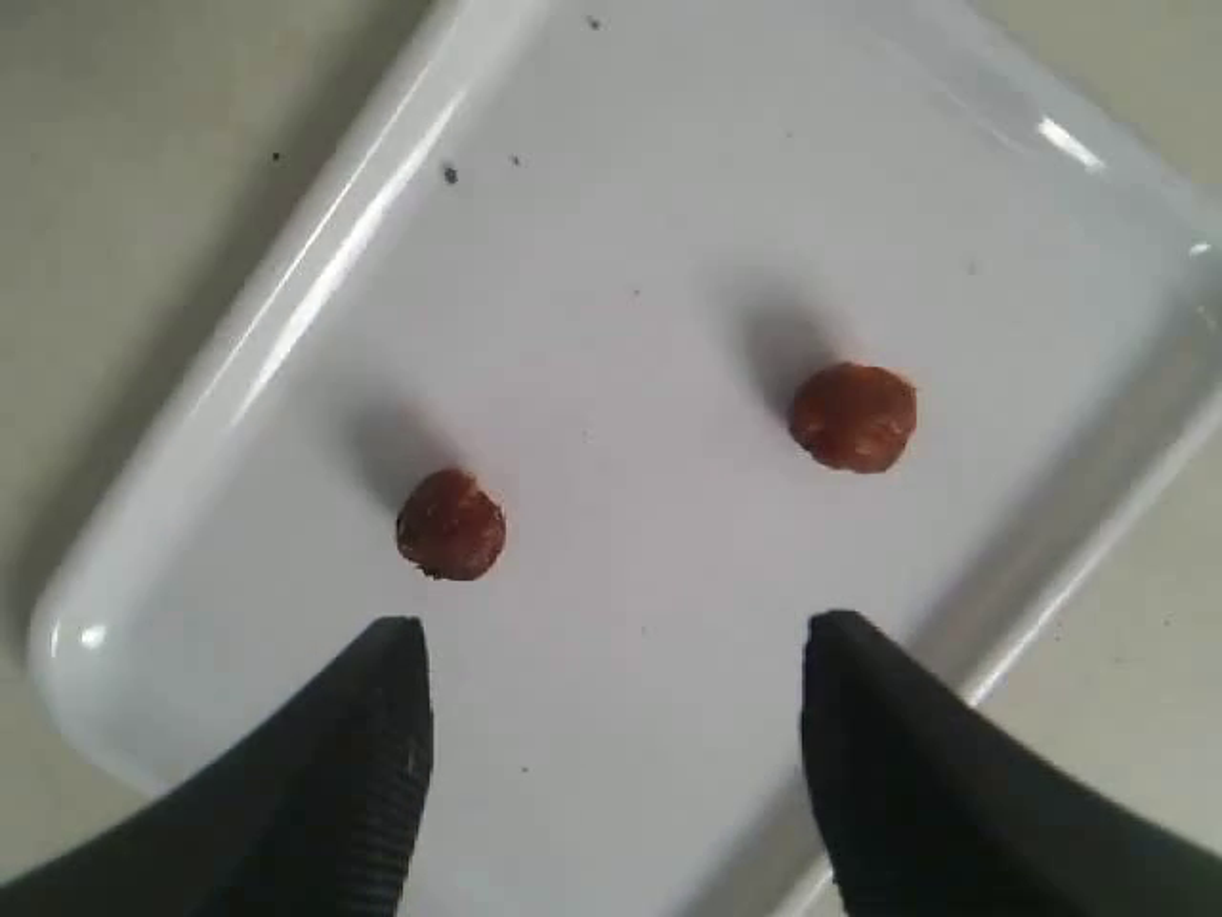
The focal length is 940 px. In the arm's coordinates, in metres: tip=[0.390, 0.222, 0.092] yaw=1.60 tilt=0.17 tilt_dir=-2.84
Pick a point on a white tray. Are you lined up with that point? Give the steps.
White tray: pixel (757, 190)
Spot straight below the gripper: (628, 472)
Error right in the image ≈ 0.027 m
Error up in the image ≈ 0.067 m
Image right, in the arm's axes = (cos(yaw), sin(yaw)) = (cos(1.60), sin(1.60)) = (-0.029, 1.000)
Image up, in the arm's axes = (-sin(yaw), cos(yaw)) = (-1.000, -0.029)
Move = error right * image right + error up * image up = 0.027 * (-0.029, 1.000) + 0.067 * (-1.000, -0.029) = (-0.068, 0.025) m
New position = tip + move = (0.390, 0.222) + (-0.068, 0.025) = (0.322, 0.247) m
Distance to move = sqrt((-0.068)^2 + 0.025^2) = 0.072 m
Lined up (within 0.02 m)? 0.072 >= 0.02, so no
